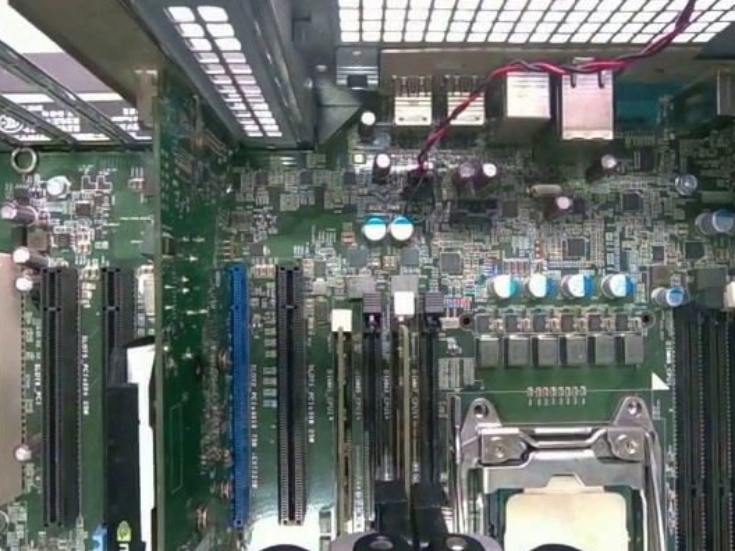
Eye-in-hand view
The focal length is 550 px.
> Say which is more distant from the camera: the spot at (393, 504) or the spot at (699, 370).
spot at (699, 370)
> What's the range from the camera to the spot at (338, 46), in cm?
16.8
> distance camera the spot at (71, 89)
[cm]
15.1
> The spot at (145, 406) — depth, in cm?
12.8
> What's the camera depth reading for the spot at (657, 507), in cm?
19.2
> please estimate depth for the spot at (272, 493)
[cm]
19.5
